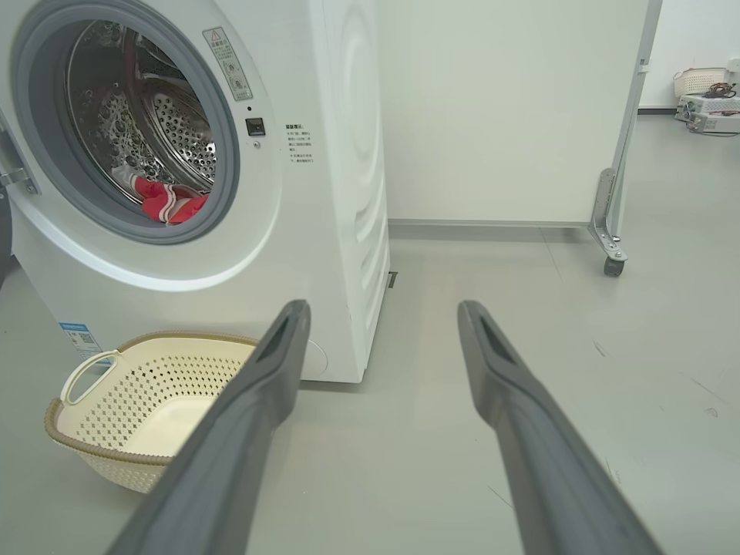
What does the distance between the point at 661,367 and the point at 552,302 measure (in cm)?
26.5

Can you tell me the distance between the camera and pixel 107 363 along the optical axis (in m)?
0.60

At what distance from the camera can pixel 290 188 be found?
504 millimetres

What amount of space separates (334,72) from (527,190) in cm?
77.0

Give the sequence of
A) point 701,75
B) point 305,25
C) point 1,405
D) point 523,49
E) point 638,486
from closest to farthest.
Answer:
point 305,25 → point 638,486 → point 1,405 → point 523,49 → point 701,75

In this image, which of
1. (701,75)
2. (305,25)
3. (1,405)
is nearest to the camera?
(305,25)

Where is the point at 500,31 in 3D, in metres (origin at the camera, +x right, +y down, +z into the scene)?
(0.294, -0.552, 0.894)

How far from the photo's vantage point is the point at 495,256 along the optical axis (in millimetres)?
1137

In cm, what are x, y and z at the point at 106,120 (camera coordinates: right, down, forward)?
(-44.0, -26.3, 65.4)

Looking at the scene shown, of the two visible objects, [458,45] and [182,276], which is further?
[458,45]

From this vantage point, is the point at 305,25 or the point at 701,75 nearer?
the point at 305,25

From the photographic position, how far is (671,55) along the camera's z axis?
2.51 metres

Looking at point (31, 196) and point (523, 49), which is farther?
point (523, 49)

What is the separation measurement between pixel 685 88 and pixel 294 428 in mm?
3255

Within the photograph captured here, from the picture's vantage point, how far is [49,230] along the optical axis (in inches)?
23.94

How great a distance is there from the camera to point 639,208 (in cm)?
137.5

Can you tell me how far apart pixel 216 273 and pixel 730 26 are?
335.9 centimetres

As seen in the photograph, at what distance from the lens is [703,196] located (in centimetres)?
145.1

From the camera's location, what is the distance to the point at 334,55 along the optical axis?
47.4cm

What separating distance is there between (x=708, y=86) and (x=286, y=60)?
320.3cm

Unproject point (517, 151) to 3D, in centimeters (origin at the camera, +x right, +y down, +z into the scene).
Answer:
(38.7, -32.8, 102.7)

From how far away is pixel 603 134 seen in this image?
976 millimetres

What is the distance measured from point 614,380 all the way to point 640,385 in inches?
1.74
